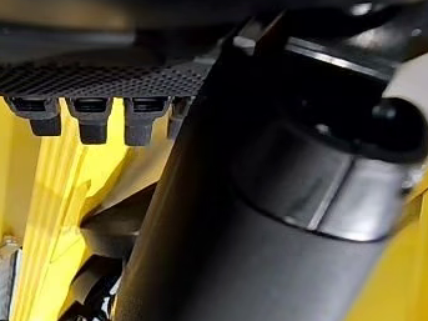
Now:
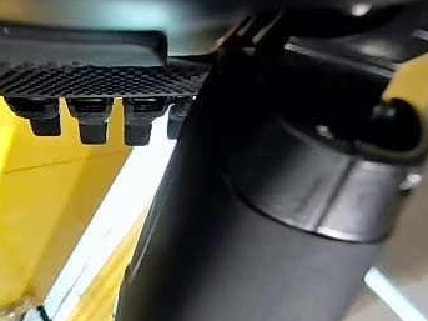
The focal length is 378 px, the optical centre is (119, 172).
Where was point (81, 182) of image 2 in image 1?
hidden
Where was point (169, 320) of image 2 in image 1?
on the gripper
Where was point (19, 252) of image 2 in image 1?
out of view
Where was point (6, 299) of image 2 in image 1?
out of view
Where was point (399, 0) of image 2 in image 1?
on the gripper
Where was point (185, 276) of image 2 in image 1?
on the gripper
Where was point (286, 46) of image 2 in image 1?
on the gripper
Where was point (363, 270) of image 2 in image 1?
on the gripper
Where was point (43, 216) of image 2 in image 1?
out of view
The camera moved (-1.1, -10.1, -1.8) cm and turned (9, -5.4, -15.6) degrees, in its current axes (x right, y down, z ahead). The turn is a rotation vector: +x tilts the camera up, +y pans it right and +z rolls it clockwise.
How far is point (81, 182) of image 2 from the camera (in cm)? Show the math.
In image 1: hidden, so can't triangulate
Depth by eye ≈ 91.7 cm
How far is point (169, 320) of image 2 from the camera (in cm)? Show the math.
In image 1: it moves with the camera, so can't triangulate
Depth by eye ≈ 6.7 cm
